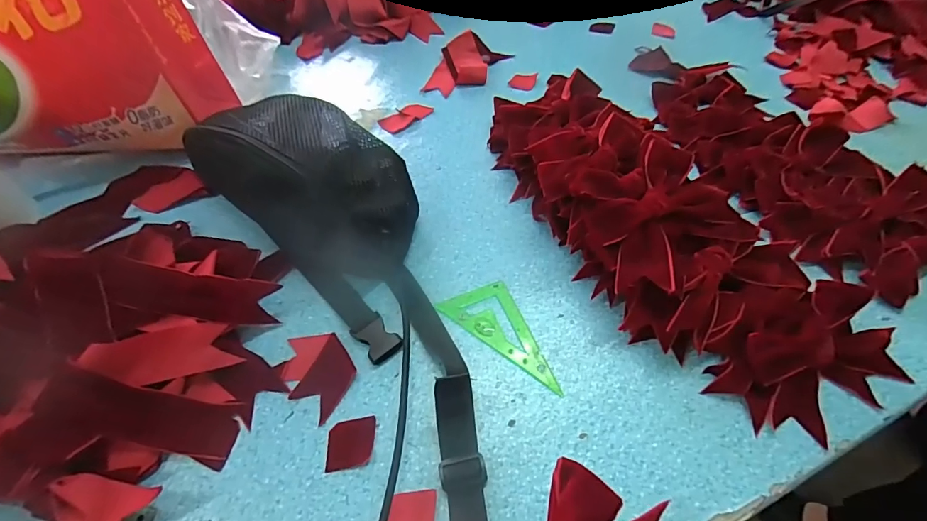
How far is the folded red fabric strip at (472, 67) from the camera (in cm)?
61.0
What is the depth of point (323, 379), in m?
0.35
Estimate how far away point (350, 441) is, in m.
0.32
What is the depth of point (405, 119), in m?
0.56
